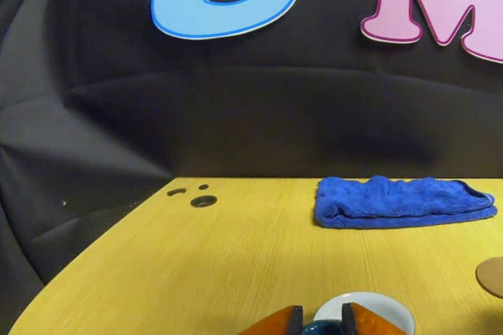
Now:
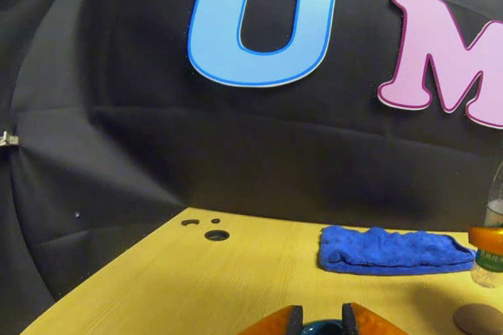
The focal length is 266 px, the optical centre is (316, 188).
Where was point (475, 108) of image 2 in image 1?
[471, 41]
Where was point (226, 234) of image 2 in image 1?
[213, 199]
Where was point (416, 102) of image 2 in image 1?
[406, 36]
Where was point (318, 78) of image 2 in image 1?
[293, 20]
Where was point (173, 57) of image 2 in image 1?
[139, 26]
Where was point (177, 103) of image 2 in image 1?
[148, 69]
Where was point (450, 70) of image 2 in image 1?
[438, 4]
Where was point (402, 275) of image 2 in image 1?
[411, 227]
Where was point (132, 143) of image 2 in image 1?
[109, 119]
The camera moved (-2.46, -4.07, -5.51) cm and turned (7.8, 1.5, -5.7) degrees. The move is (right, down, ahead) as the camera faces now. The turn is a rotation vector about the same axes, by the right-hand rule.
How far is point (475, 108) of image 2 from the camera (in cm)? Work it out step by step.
Same point in image 1: (471, 41)
Lens distortion: too large to triangulate
Estimated depth ≈ 49.0 cm
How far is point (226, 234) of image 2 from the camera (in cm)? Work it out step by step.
Same point in image 1: (213, 199)
Lens distortion: too large to triangulate
Estimated depth ≈ 54.7 cm
